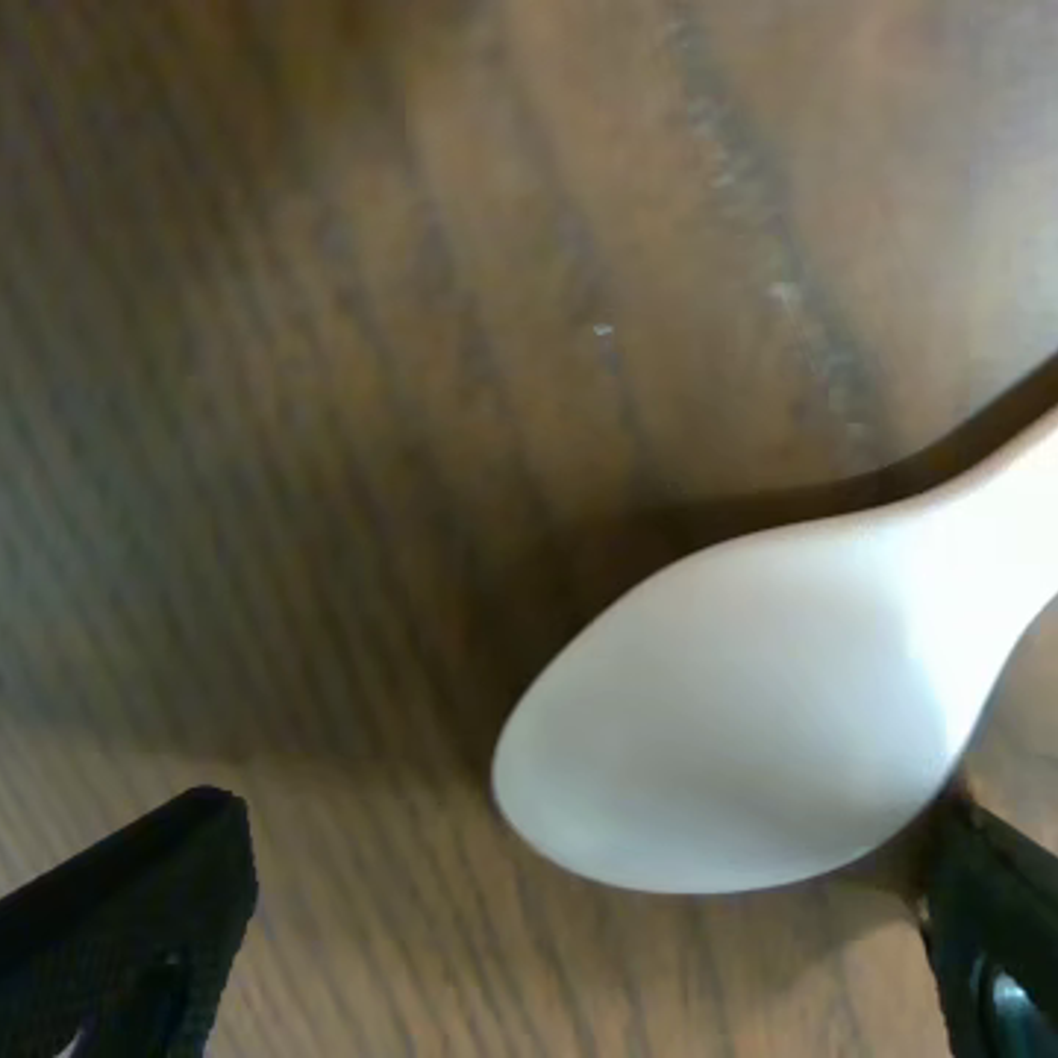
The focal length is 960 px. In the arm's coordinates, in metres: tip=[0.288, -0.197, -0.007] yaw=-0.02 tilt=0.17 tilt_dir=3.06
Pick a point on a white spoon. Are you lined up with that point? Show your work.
White spoon: at (733, 736)
Where the gripper would land: (593, 831)
Gap right in the image ≈ 0.014 m
Gap up in the image ≈ 0.014 m
Image right, in the arm's axes = (cos(yaw), sin(yaw)) = (cos(-0.02), sin(-0.02)) = (1.000, -0.020)
Image up, in the arm's axes = (-sin(yaw), cos(yaw)) = (0.020, 1.000)
Move = gap right × image right + gap up × image up = 0.014 × (1.000, -0.020) + 0.014 × (0.020, 1.000) = (0.014, 0.014) m
Goal = tip + move = (0.288, -0.197) + (0.014, 0.014) = (0.302, -0.183) m
Distance to move = √(0.014² + 0.014²) = 0.01980 m
Lined up (within 0.02 m)? 0.01980 < 0.02, so yes
